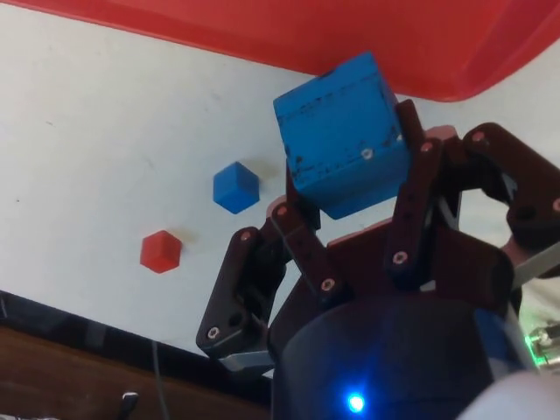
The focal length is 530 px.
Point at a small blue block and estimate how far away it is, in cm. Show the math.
Location: (236, 184)
Edges: (214, 201), (256, 175)
Size in the image = √((256 − 214)² + (201 − 175)²) = 49 px
Physical size ≈ 4.4 cm
Distance = focal length × physical size ÷ size in the image = 530 × 4.4 ÷ 49 = 47.6 cm
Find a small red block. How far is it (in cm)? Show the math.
Location: (160, 255)
Edges: (158, 273), (163, 230)
Size in the image = √((163 − 158)² + (273 − 230)²) = 43 px
Physical size ≈ 4.4 cm
Distance = focal length × physical size ÷ size in the image = 530 × 4.4 ÷ 43 = 54.2 cm
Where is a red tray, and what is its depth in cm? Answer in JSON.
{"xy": [442, 50], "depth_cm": 37.1}
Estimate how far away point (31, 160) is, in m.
0.455
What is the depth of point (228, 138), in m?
0.438
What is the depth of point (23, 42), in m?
0.362
